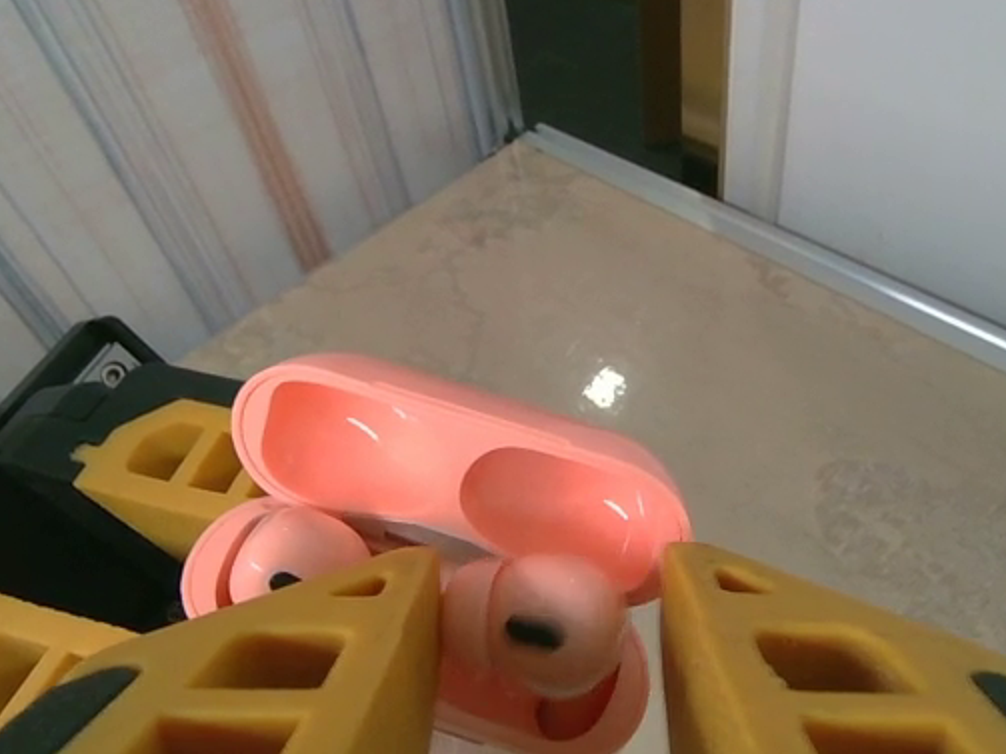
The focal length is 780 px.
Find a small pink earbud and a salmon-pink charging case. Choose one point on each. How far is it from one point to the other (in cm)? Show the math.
Small pink earbud: at (297, 543), depth ≈ 9.4 cm
Salmon-pink charging case: at (355, 437), depth ≈ 10.3 cm
Difference across the image ≈ 1.2 cm
Depth difference = 10.3 - 9.4 = 0.9 cm
Total distance = √(difference across the image² + depth difference²) = √(1.2² + 0.9²) = 1.5 cm
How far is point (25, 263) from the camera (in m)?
0.598
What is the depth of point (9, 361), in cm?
62.2
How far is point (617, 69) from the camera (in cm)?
248.7
